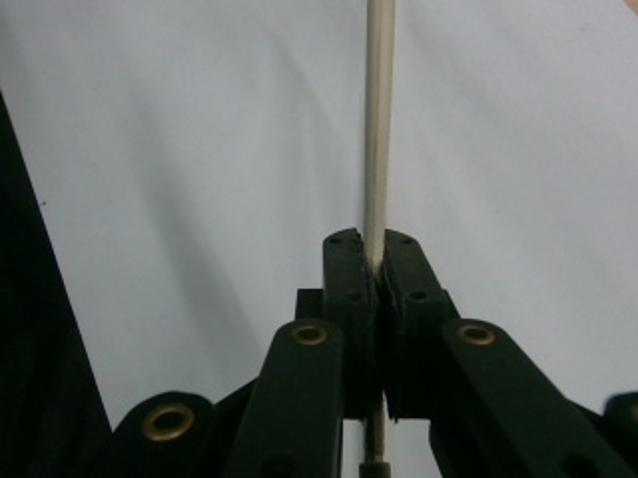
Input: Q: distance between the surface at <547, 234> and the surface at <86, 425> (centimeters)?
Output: Roughly 25.0 cm in a straight line.
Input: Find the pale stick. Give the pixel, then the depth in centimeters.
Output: <379, 120>, 8.7 cm
